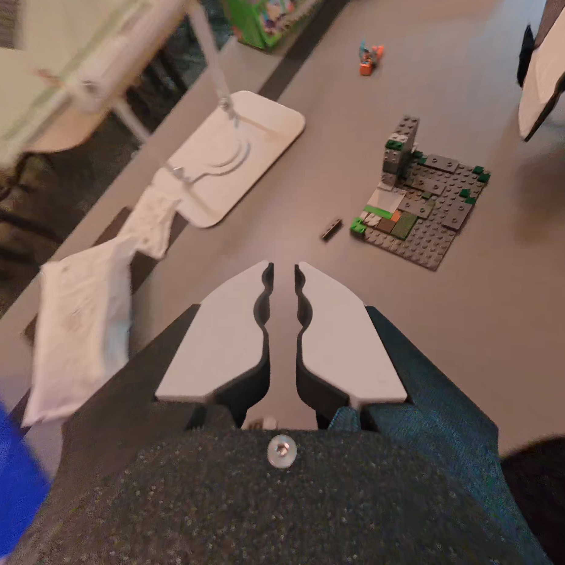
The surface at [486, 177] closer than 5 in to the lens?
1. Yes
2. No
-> 2. No
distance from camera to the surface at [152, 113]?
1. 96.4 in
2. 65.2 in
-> 2. 65.2 in
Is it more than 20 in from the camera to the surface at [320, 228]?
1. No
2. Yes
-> 1. No
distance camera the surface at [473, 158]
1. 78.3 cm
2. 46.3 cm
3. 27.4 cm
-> 3. 27.4 cm
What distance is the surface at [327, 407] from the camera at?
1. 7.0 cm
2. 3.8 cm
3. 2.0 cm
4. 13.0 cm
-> 1. 7.0 cm
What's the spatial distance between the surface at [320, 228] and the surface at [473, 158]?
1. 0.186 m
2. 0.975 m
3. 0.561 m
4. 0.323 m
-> 1. 0.186 m
